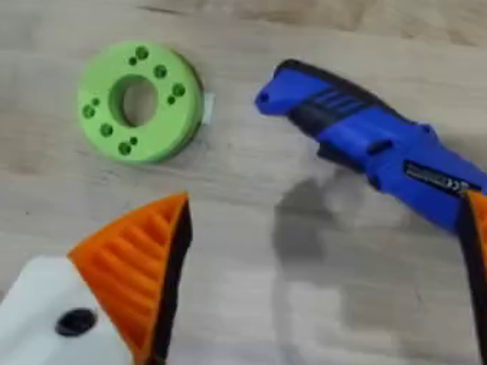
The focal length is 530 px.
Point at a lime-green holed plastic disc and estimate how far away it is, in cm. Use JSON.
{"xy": [130, 61], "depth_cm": 38.1}
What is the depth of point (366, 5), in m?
0.39
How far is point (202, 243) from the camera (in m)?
0.39
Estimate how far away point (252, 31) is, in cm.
39.2
